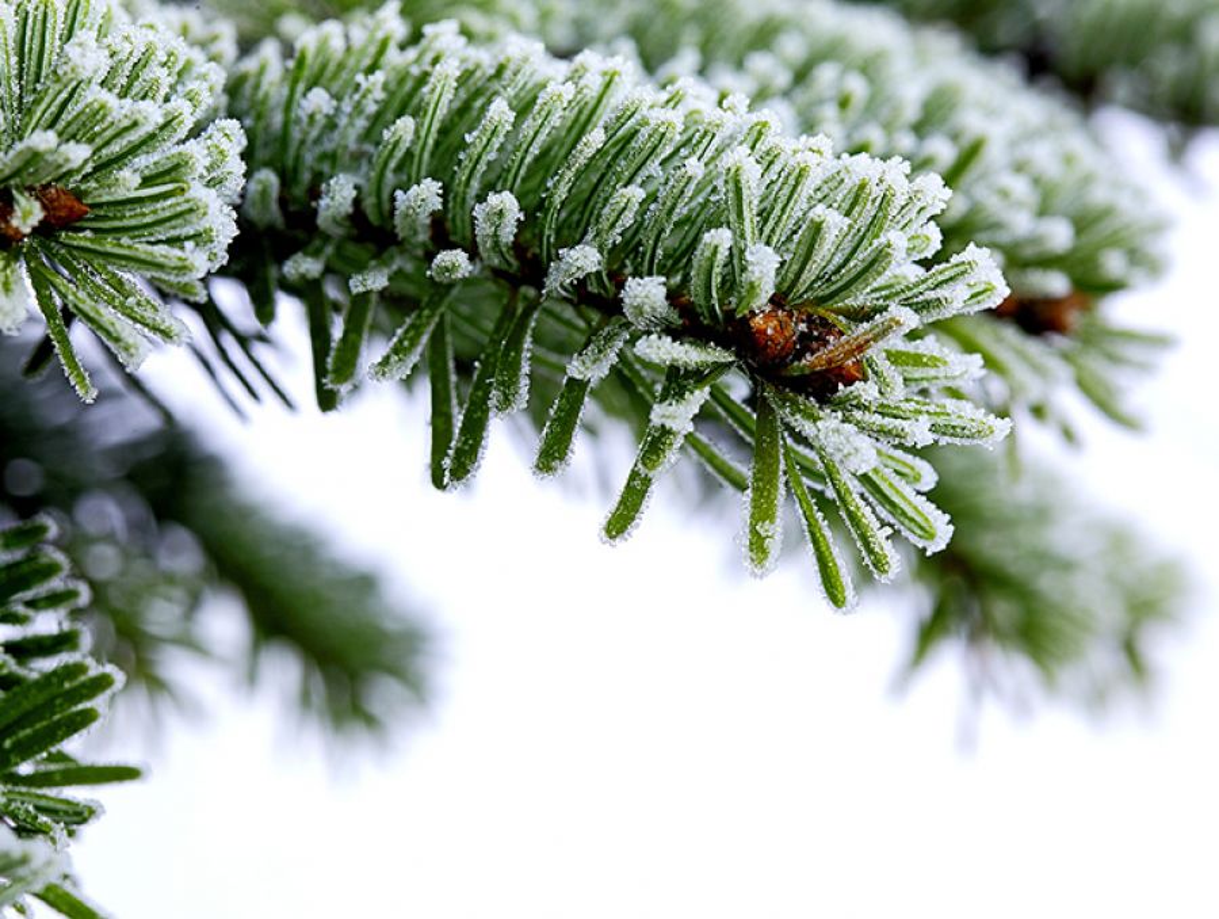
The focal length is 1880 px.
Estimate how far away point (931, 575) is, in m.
0.337
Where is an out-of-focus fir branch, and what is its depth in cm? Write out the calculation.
Pixel: (1042, 587)
Edge pixels: (933, 492), (1153, 663)
Apparent span = sqrt((1153 - 933)**2 + (663 - 492)**2) = 279 px
Actual span ~ 5.2 cm
Depth = focal length * actual span / apparent span = 1880 * 5.2 / 279 = 35.0 cm
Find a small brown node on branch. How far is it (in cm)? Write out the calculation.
Pixel: (794, 347)
Edge pixels: (744, 319), (859, 381)
Apparent span = sqrt((859 - 744)**2 + (381 - 319)**2) = 131 px
Actual span ~ 1.4 cm
Depth = focal length * actual span / apparent span = 1880 * 1.4 / 131 = 20.1 cm
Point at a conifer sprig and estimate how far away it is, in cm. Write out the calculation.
Pixel: (621, 254)
Edge pixels: (230, 96), (1005, 422)
Apparent span = sqrt((1005 - 230)**2 + (422 - 96)**2) = 841 px
Actual span ~ 9.1 cm
Depth = focal length * actual span / apparent span = 1880 * 9.1 / 841 = 20.3 cm
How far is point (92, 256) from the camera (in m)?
0.191
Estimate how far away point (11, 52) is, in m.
0.191
